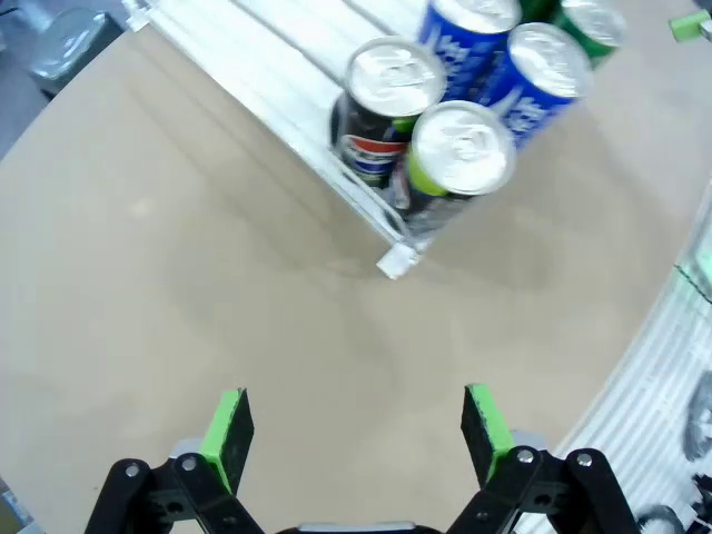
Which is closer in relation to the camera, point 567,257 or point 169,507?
point 169,507

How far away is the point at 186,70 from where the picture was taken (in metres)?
0.31

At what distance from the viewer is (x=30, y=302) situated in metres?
0.28

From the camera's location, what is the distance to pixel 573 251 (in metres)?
0.33

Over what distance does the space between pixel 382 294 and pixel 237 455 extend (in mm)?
202

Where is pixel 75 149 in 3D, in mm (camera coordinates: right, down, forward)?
(-265, -112, 297)

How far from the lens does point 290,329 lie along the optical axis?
29.9 centimetres

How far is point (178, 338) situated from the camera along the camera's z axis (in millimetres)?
290

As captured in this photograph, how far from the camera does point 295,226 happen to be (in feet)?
1.01

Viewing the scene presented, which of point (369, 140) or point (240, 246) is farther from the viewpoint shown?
point (240, 246)

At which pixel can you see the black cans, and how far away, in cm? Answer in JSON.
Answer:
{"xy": [389, 100], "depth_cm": 19.0}

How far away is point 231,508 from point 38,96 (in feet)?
6.17

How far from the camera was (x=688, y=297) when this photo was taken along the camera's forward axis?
0.52 metres

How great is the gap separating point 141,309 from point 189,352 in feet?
0.17

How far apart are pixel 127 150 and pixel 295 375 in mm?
242

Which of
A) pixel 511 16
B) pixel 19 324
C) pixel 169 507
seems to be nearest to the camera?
pixel 169 507

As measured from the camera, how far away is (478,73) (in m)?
0.22

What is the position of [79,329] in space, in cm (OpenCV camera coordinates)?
(-23.7, 5.2, 28.1)
